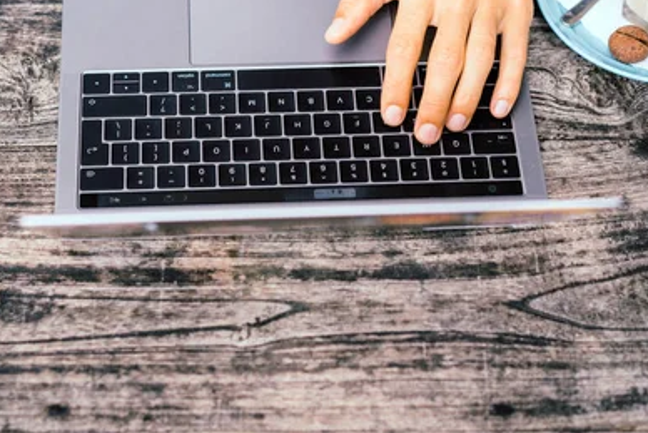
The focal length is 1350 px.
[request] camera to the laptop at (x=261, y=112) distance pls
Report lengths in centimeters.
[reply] 82.0 centimetres
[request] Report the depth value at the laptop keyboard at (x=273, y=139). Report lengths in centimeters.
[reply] 81.2 centimetres
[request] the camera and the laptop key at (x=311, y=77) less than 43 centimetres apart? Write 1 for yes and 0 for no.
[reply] 0
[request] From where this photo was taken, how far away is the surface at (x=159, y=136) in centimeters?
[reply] 81.1 centimetres
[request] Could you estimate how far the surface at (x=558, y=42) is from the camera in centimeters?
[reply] 87.5 centimetres
